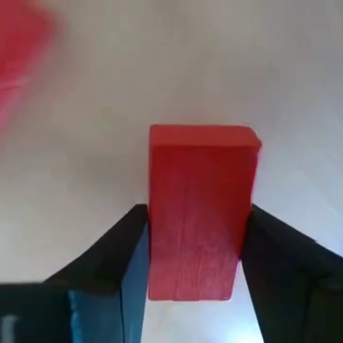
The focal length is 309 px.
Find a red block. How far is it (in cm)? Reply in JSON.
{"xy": [200, 181], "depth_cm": 8.2}
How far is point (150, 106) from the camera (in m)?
0.103
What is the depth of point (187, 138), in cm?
8.1
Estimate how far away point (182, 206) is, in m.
0.086
